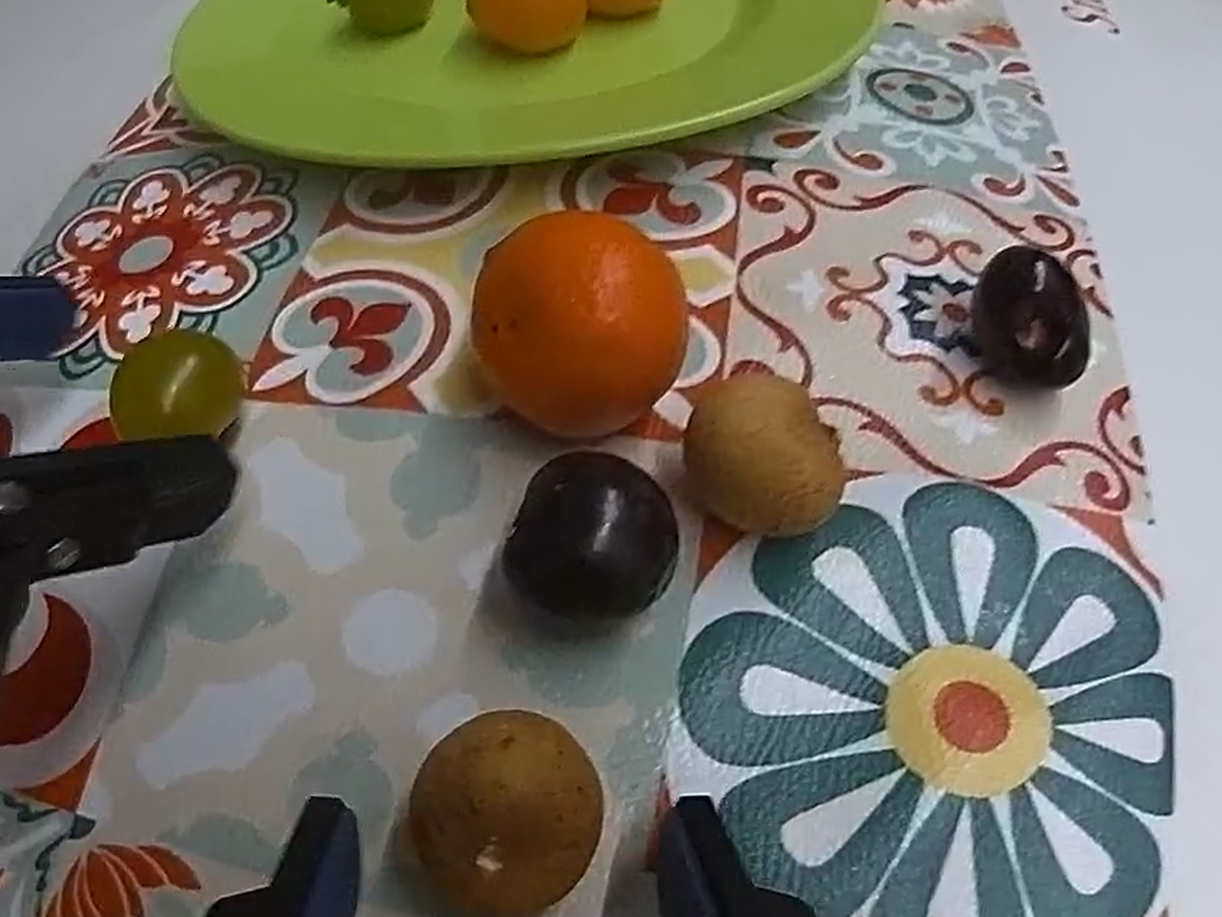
<question>Which way, left or right in the camera view, would the fuzzy kiwi need to slide to close the horizontal gap with the round brown russet-skinned fruit at x=507, y=814?</question>
<answer>left</answer>
<question>A person stands opposite the camera, facing it. Is 'reach right from the fuzzy kiwi' the right advice for getting the round brown russet-skinned fruit at x=507, y=814?</question>
<answer>yes</answer>
<question>After rotating the image 180 degrees, would the round brown russet-skinned fruit at x=507, y=814 be shown higher than the fuzzy kiwi?</question>
<answer>yes</answer>
